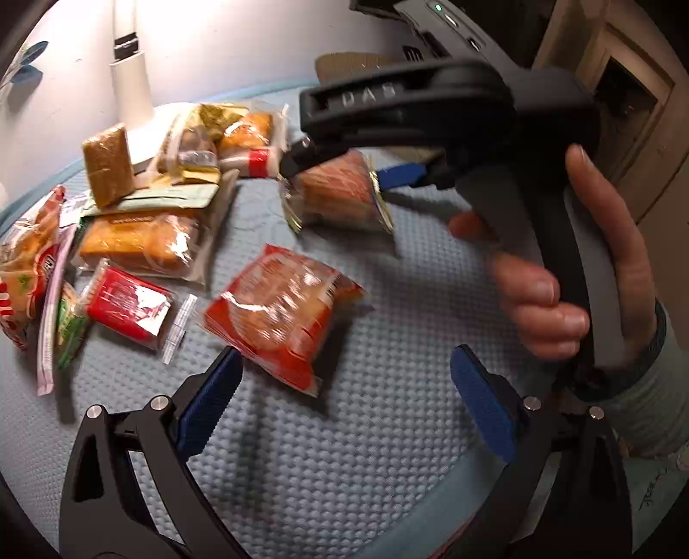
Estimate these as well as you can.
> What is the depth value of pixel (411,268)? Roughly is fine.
approximately 19 cm
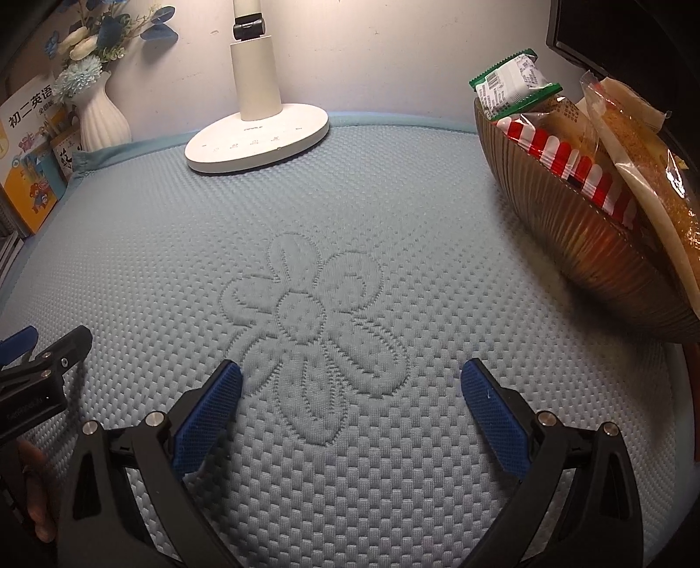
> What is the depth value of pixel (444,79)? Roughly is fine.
approximately 26 cm
